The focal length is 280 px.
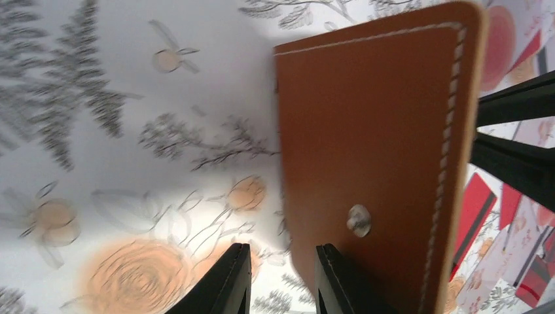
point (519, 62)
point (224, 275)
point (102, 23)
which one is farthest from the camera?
point (519, 62)

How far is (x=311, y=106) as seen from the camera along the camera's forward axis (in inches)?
3.97

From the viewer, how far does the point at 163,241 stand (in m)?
0.12

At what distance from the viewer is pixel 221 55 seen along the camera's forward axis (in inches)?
4.40

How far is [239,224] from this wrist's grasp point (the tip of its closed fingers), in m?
0.04

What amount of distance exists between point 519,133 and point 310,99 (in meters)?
0.23

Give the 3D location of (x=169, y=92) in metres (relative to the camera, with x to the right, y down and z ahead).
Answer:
(-0.041, -0.024, 0.106)

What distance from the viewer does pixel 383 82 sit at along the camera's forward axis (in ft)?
0.22

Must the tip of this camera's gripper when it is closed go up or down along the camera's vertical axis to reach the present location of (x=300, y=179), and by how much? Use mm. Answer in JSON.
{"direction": "up", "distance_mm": 24}

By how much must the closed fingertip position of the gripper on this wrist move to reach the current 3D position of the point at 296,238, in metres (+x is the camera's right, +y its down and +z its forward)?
(0.007, 0.006, 0.044)

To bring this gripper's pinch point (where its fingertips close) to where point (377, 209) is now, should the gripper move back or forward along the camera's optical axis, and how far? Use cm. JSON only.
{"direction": "back", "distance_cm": 1.8}

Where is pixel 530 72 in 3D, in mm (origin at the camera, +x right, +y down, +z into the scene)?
(198, -66, 221)

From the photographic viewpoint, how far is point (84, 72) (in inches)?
3.66

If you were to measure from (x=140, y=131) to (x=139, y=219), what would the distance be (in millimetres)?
36

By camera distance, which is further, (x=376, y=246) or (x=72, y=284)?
(x=72, y=284)

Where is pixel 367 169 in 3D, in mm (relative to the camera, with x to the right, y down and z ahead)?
(25, 4, 79)

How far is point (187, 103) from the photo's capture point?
0.11m

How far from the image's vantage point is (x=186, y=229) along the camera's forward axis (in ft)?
0.40

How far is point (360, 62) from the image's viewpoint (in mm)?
74

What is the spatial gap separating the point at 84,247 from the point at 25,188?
0.095 ft

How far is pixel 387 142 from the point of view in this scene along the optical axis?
70mm

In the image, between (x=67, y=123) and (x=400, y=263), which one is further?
(x=67, y=123)

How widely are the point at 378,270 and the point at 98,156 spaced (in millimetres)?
101

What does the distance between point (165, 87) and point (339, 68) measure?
0.06m

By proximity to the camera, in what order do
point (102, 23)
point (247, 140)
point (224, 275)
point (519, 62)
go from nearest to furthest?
point (224, 275)
point (102, 23)
point (247, 140)
point (519, 62)

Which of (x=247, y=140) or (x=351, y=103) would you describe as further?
(x=247, y=140)

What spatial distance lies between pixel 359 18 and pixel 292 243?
117 millimetres
